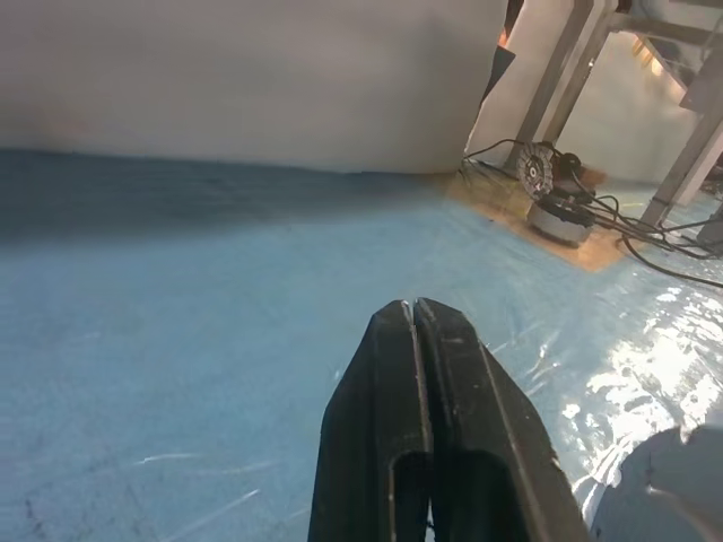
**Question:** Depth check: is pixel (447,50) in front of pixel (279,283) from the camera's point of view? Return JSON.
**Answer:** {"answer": false}

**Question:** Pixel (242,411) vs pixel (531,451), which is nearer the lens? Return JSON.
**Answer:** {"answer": "pixel (531,451)"}

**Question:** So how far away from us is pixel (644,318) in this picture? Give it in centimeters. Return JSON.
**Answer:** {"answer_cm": 49.7}

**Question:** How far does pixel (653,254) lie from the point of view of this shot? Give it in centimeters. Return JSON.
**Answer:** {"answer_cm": 76.4}

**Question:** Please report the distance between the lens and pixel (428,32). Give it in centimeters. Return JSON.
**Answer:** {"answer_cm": 74.2}

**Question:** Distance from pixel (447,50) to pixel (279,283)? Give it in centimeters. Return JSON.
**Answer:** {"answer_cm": 62.7}

